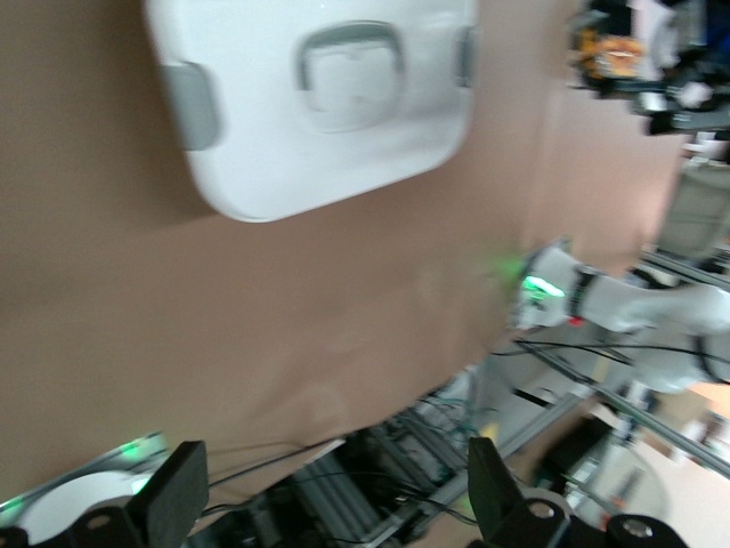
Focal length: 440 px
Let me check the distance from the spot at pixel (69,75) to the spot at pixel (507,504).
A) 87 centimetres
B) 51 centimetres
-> B)
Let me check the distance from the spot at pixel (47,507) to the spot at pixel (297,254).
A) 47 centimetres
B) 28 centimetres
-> A)
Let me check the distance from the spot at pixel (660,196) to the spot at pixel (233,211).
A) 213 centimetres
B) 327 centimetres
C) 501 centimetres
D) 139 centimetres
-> D)
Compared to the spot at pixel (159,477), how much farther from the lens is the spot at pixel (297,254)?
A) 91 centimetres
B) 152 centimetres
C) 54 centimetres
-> C)
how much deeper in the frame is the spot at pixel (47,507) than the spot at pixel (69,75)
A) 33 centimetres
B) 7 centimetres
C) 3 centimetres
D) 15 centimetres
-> D)
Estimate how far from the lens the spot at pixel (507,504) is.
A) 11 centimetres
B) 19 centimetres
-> A)
